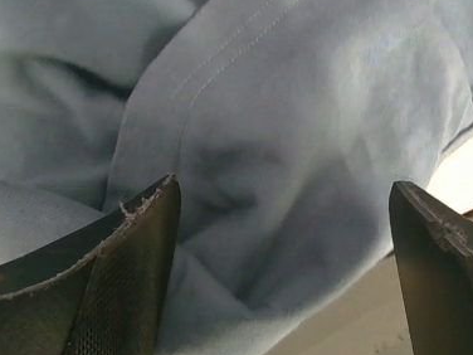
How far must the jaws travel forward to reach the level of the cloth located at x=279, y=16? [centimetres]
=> Roughly 5.5 centimetres.
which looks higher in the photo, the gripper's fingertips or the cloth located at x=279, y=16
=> The cloth located at x=279, y=16.
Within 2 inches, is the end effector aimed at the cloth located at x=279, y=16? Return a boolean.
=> true
